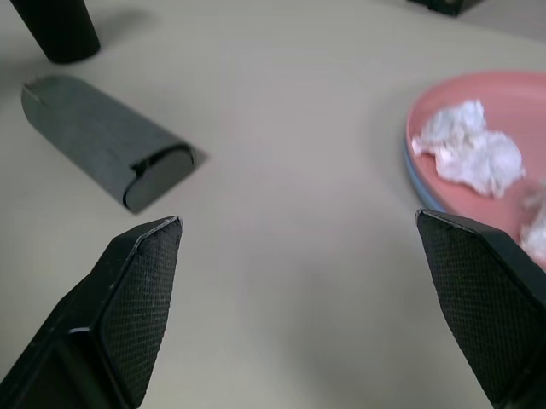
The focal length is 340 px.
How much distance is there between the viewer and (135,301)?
67 millimetres

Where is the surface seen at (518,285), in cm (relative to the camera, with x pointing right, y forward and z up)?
(4.5, 6.0, -1.5)

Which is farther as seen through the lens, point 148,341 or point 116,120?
point 116,120

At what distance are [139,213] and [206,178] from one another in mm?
54

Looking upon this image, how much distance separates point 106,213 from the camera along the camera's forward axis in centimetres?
24.0

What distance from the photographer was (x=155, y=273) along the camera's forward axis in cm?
7.9

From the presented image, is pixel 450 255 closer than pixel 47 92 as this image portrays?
Yes

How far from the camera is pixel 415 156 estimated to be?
0.769ft

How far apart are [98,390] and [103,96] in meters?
0.276

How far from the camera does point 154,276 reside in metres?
0.078

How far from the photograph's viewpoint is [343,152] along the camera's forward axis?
25.9 cm

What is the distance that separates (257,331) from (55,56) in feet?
1.265

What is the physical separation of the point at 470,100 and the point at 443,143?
0.201 ft

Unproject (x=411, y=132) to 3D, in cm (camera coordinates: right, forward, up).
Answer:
(10.2, 24.3, 5.2)

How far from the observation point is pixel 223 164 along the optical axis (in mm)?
264

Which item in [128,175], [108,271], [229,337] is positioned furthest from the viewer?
[128,175]

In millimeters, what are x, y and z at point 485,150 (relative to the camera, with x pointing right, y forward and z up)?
(148, 229, 37)

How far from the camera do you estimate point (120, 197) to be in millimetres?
228

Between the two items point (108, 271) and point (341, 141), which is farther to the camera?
point (341, 141)

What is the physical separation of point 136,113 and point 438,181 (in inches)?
8.95

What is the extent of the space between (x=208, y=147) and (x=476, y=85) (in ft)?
0.729

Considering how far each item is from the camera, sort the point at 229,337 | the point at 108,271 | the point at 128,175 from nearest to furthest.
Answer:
the point at 108,271 → the point at 229,337 → the point at 128,175

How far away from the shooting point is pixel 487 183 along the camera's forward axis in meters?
0.219
